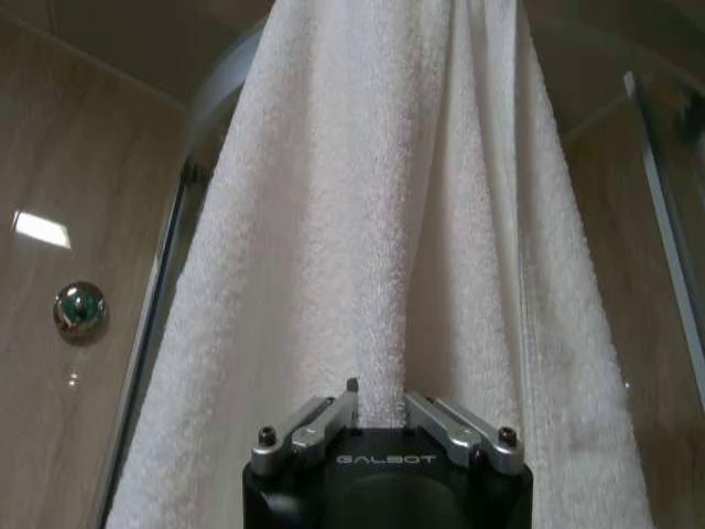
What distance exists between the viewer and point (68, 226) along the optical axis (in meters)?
0.802

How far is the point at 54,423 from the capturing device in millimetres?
714

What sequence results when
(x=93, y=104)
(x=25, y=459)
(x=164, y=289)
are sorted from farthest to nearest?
(x=93, y=104)
(x=25, y=459)
(x=164, y=289)

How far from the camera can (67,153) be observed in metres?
0.838

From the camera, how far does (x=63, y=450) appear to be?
71.0 centimetres

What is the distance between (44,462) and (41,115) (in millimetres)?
583

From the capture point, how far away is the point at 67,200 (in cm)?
81.5

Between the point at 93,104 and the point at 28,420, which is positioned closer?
the point at 28,420

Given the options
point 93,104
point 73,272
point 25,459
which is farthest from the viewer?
point 93,104

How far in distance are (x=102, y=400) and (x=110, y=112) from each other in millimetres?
533

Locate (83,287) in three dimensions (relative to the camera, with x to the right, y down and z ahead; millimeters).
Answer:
(-600, 33, 776)

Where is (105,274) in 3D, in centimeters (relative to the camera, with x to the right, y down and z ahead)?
(-57.4, 1.3, 80.9)

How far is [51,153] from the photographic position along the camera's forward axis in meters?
0.825

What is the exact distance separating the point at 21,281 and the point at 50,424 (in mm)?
234

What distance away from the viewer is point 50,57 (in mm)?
865

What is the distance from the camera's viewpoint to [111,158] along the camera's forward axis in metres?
0.877

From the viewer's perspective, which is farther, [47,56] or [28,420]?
[47,56]

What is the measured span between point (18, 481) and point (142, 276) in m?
0.361

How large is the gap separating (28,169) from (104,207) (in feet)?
0.514

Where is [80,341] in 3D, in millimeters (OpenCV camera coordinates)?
(-593, 119, 761)

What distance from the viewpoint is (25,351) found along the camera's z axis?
0.722 meters

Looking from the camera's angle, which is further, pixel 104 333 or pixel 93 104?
pixel 93 104

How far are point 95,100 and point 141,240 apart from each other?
29.8cm
